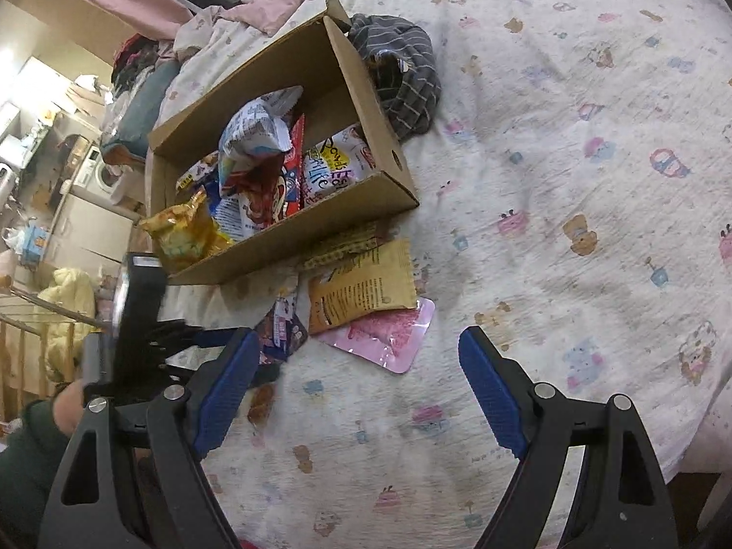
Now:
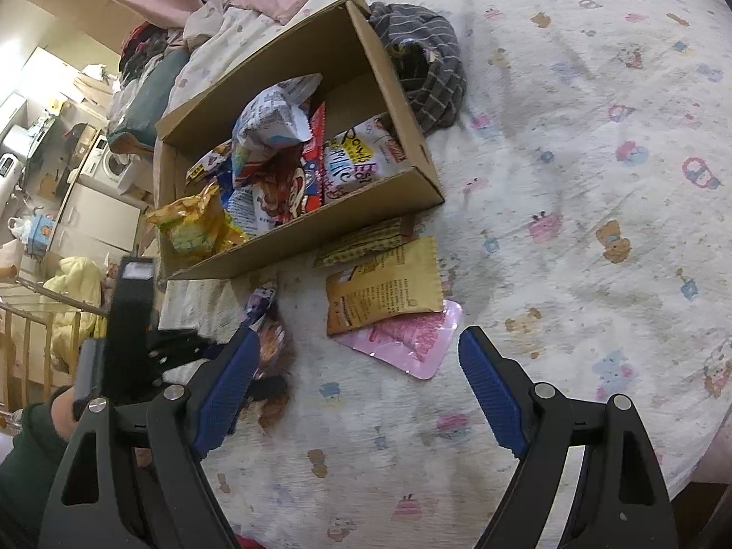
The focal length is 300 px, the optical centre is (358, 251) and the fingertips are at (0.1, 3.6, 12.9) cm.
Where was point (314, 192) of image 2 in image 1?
[294, 198]
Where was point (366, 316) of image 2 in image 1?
[344, 314]
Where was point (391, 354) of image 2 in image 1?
[368, 350]
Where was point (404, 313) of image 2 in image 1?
[378, 310]
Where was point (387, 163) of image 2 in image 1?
[361, 170]
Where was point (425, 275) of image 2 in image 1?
[399, 274]
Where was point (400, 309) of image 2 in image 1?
[375, 307]
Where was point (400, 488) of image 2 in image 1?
[380, 480]
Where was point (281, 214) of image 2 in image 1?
[266, 221]
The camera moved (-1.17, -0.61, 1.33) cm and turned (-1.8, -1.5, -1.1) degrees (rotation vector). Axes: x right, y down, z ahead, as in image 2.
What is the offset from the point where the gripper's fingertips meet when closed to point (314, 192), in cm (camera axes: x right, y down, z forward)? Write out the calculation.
In image 1: (294, 198)
Lens distortion: too large to triangulate
Estimated depth ≈ 22.6 cm
Right of the camera ≈ -3.4 cm
Down from the camera ≈ -4.6 cm
From the fingertips = (right, down, depth) − fingertips = (-3.4, -4.6, 22.6) − (0.1, 3.6, 12.9) = (-3.5, -8.2, 9.7) cm
Would closing now pinch that exact spot? no
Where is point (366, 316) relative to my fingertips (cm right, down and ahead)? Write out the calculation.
In image 1: (344, 314)
Lens distortion: small
Without the rotation = (344, 314) rotated by (1.8, 1.5, 1.1) degrees = (351, 304)
Shift in x = 351 − 366 = -15 px
Pixels from centre = 351 − 358 = -7 px
Depth = (focal length × move right − pixels from centre × move ahead) ÷ shift = (300 × (-1.17) − (-7) × 1.33) ÷ (-15) = (-351 − (-9.31)) ÷ (-15) = -341.69 ÷ (-15) = 22.8 cm
Right of the camera = (x − centre x) × depth ÷ focal length = (366 − 358) × 22.8 ÷ 300 = 0.6 cm
Down from the camera = (y − centre y) × depth ÷ focal length = (316 − 251) × 22.8 ÷ 300 = 4.9 cm
From the fingertips = (right, down, depth) − fingertips = (0.6, 4.9, 22.8) − (0.1, 3.6, 12.9) = (0.5, 1.3, 9.9) cm
Would closing now pinch that exact spot? no
